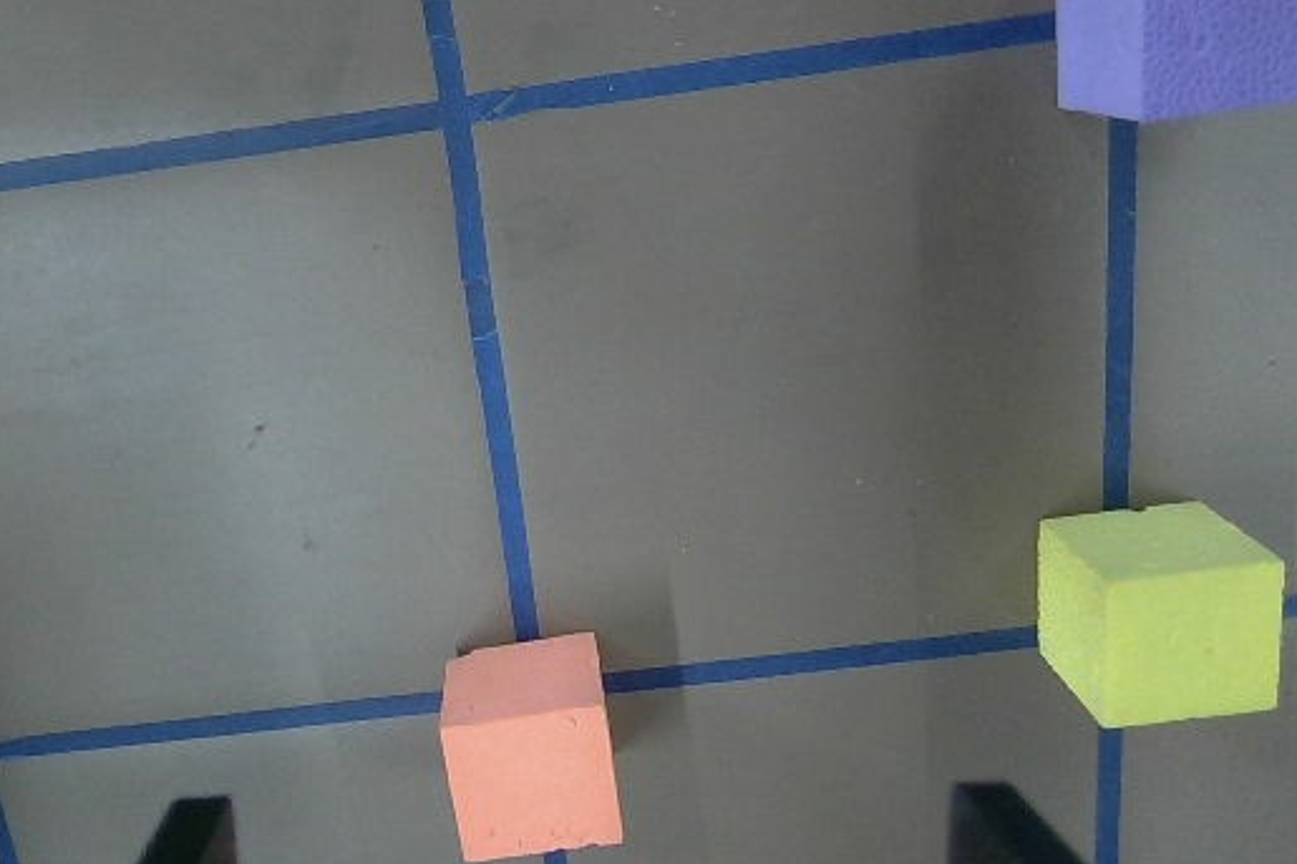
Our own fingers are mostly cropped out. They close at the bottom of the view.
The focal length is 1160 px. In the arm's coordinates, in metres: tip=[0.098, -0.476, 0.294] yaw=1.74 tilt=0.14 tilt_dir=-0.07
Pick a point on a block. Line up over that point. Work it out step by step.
Block: pixel (1157, 600)
Where the gripper would land: (557, 365)
Error right in the picture ~ 0.211 m
Error up in the picture ~ -0.076 m
Picture right, in the arm's axes = (cos(yaw), sin(yaw)) = (cos(1.74), sin(1.74)) = (-0.168, 0.986)
Picture up, in the arm's axes = (-sin(yaw), cos(yaw)) = (-0.986, -0.168)
Move = error right * picture right + error up * picture up = 0.211 * (-0.168, 0.986) + (-0.076) * (-0.986, -0.168) = (0.039, 0.221) m
Goal = tip + move = (0.098, -0.476) + (0.039, 0.221) = (0.137, -0.255) m
Distance to move = sqrt(0.039**2 + 0.221**2) = 0.224 m
Lined up before the move (within 0.02 m)? 0.224 >= 0.02, so no
